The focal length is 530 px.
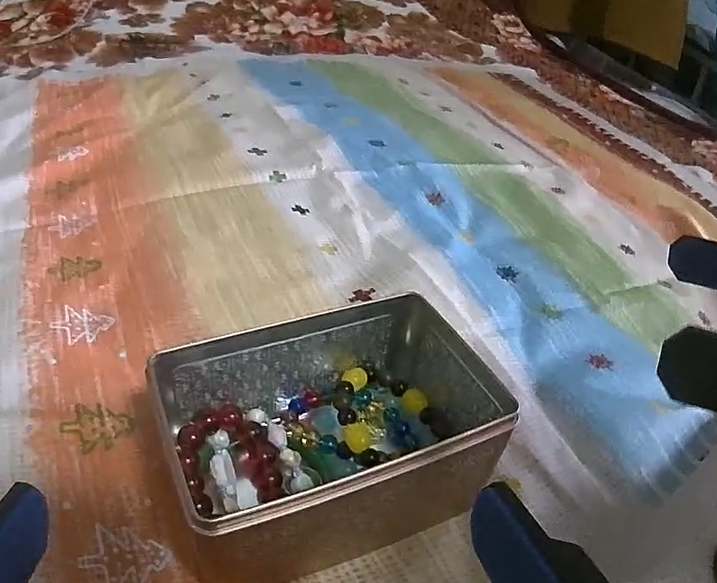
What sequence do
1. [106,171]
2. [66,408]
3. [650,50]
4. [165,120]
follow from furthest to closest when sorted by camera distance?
[650,50] → [165,120] → [106,171] → [66,408]

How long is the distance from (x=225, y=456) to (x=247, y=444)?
0.013 meters

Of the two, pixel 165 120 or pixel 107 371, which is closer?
pixel 107 371

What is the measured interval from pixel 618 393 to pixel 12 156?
606 millimetres

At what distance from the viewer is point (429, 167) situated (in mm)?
562

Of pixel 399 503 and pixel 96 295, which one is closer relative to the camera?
pixel 399 503

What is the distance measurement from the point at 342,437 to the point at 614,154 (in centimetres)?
72.2

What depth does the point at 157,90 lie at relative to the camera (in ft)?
2.109

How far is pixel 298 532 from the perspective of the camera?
6.99 inches

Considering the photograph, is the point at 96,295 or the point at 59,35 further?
the point at 59,35

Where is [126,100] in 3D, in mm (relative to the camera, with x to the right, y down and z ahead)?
(-290, -257, 605)

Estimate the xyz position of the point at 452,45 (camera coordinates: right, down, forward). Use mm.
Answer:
(226, -541, 1065)

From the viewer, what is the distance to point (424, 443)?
0.858 feet

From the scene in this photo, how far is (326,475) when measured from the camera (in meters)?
0.247

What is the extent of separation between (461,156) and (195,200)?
32.5cm

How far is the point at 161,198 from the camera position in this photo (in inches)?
17.06

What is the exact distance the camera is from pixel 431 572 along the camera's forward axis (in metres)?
0.216

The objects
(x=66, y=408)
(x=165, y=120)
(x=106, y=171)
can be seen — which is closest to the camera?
(x=66, y=408)

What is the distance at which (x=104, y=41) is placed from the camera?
78.5cm

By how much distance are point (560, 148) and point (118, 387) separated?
68.4cm

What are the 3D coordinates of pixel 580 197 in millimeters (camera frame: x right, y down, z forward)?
(274, -118, 597)

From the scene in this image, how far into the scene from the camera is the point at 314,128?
22.94 inches

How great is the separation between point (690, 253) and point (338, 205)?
1.065 ft
